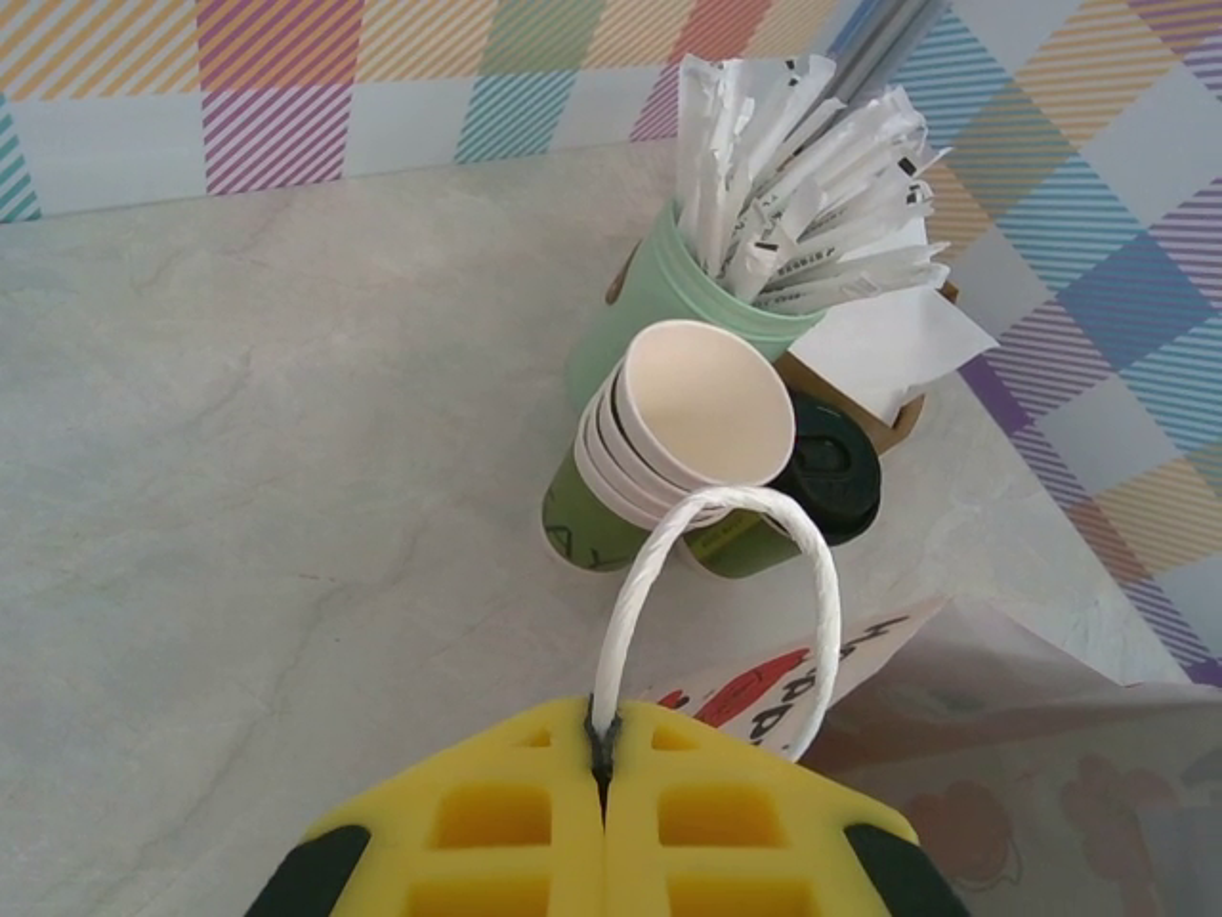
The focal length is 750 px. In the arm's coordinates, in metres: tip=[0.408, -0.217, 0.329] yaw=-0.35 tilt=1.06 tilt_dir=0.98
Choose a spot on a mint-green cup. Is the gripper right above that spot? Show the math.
Mint-green cup: pixel (669, 285)
Where the gripper would land: (339, 874)
Offset right in the picture ≈ 0.106 m
Offset up in the picture ≈ 0.267 m
Picture right, in the arm's axes = (cos(yaw), sin(yaw)) = (cos(-0.35), sin(-0.35)) = (0.939, -0.343)
Picture up, in the arm's axes = (-sin(yaw), cos(yaw)) = (0.343, 0.939)
Move = offset right × picture right + offset up × picture up = 0.106 × (0.939, -0.343) + 0.267 × (0.343, 0.939) = (0.191, 0.214) m
New position = tip + move = (0.408, -0.217) + (0.191, 0.214) = (0.599, -0.003) m
Distance to move = √(0.191² + 0.214²) = 0.287 m
Lined up (within 0.02 m)? 0.287 ≥ 0.02, so no
